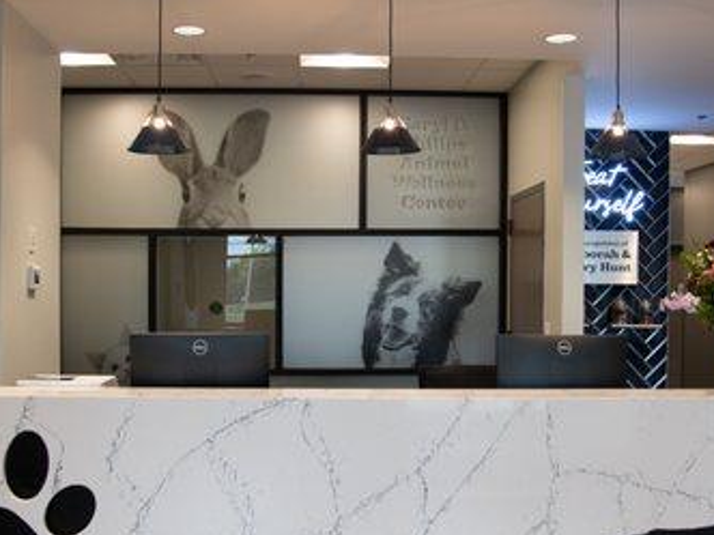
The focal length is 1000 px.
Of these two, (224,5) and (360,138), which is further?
(360,138)

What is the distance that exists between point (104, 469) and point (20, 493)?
12.3 inches

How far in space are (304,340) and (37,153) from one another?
2.53 meters

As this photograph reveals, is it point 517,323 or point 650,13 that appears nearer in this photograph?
point 650,13

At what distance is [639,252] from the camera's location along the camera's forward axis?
798 cm

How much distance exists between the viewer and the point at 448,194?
712 centimetres

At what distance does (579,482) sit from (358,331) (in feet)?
12.1

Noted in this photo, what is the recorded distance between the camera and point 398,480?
11.3ft

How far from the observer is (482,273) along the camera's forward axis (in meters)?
7.12

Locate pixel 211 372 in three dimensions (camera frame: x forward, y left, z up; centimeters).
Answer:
(383, 56, -40)

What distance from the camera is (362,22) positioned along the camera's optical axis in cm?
491

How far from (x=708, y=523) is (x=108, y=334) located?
15.2 feet

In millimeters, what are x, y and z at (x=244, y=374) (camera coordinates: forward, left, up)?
(3842, 434, -414)

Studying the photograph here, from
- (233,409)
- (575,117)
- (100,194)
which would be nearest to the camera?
(233,409)

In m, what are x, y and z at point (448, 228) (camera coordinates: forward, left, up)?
(7.09, -0.64, 0.27)

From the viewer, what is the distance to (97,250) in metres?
7.07

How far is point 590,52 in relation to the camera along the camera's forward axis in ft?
18.0

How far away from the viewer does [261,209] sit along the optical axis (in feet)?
23.1

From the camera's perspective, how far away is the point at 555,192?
5.77 meters

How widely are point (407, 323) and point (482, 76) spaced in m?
1.77

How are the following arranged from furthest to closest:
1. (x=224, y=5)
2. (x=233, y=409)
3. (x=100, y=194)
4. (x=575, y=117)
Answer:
1. (x=100, y=194)
2. (x=575, y=117)
3. (x=224, y=5)
4. (x=233, y=409)

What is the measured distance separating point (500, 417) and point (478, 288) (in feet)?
12.1

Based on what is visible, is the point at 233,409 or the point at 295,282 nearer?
the point at 233,409
